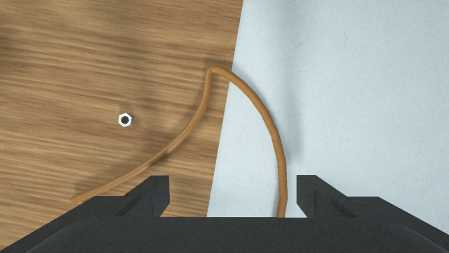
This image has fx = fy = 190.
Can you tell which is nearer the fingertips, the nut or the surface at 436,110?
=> nut
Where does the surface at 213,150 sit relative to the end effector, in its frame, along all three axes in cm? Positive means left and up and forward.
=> (1.5, 2.6, 1.5)
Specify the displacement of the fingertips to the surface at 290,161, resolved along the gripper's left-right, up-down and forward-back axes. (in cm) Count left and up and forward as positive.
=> (-4.7, 1.7, 1.6)
